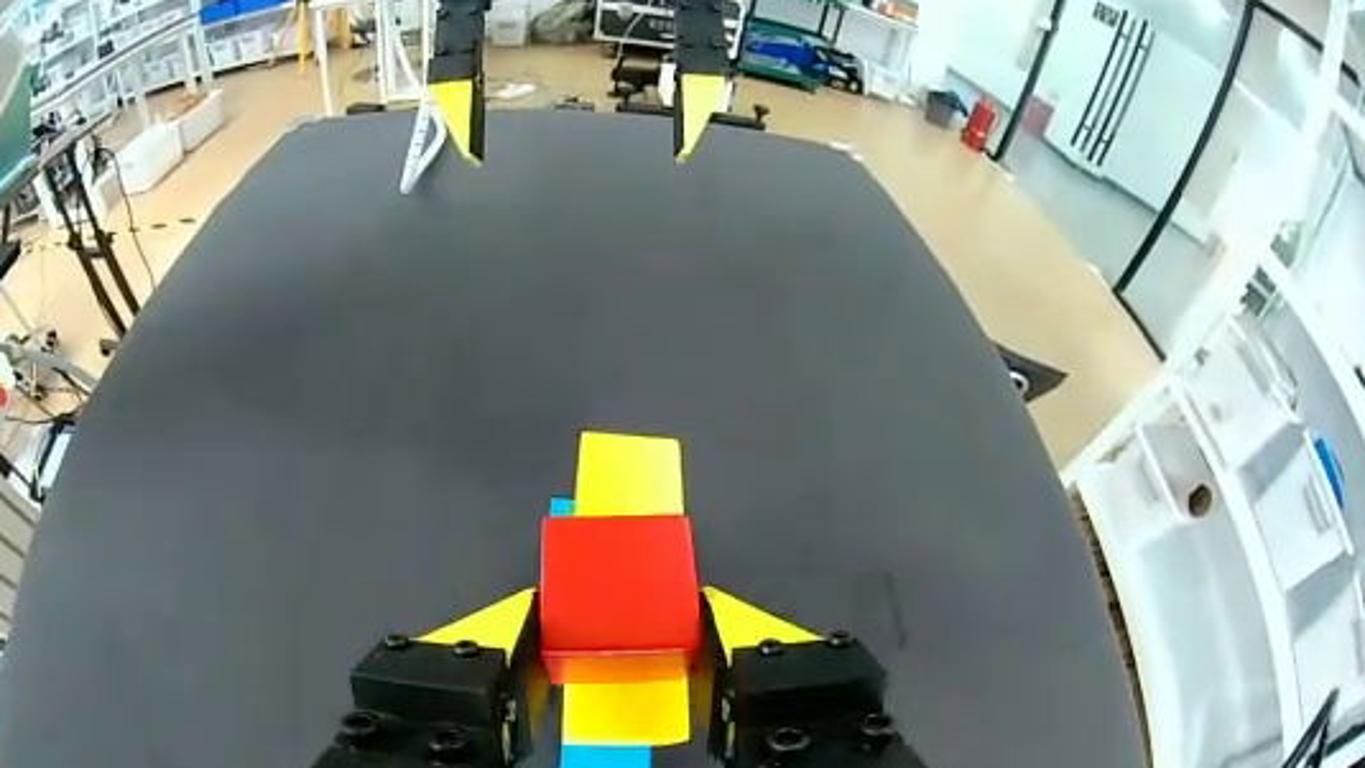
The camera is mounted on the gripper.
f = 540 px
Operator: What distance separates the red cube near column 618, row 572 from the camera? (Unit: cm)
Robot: 9.8 cm
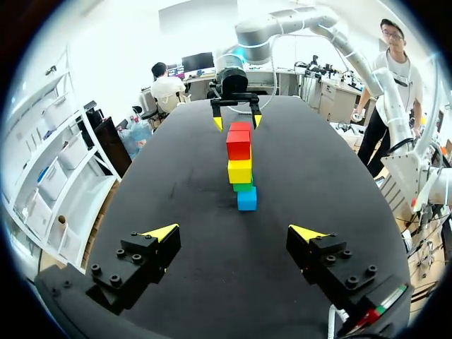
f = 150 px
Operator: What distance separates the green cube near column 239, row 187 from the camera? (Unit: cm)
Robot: 23.0 cm
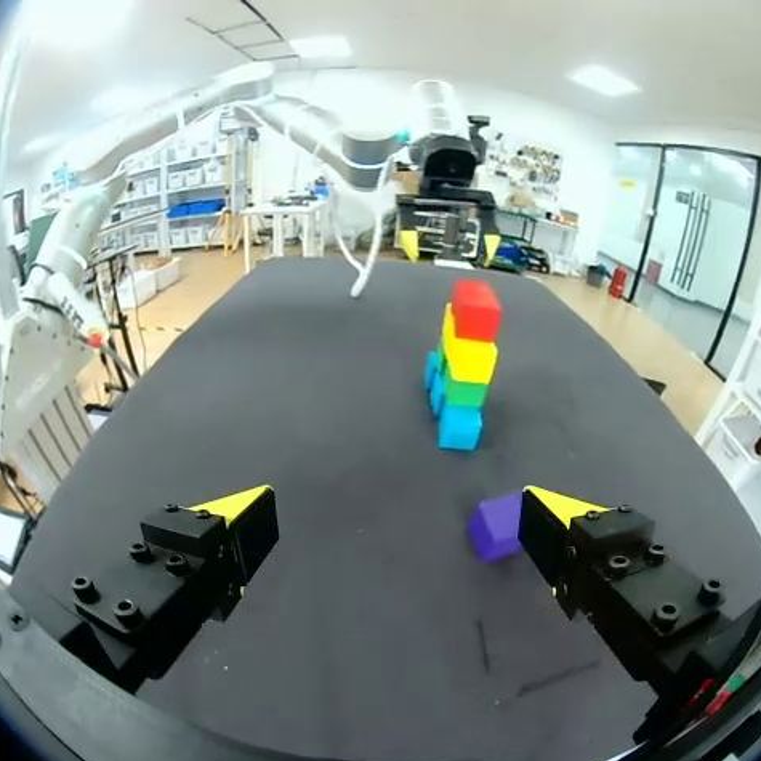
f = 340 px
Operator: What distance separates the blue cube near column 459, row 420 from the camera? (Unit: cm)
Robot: 27.2 cm
